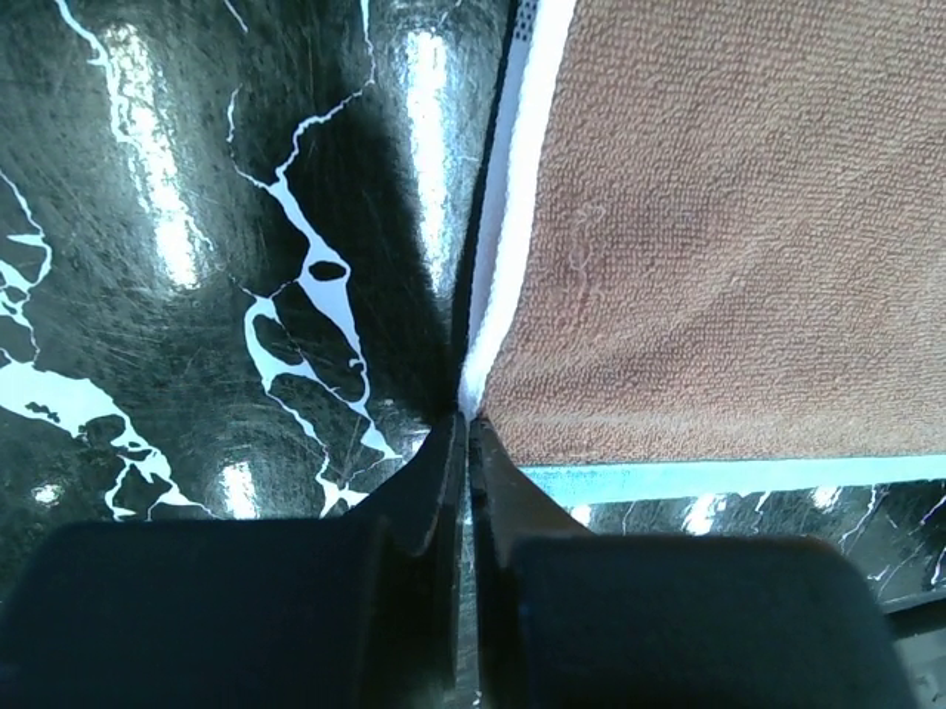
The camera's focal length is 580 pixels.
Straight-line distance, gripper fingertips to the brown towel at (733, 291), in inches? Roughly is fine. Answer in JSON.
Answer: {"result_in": 3}
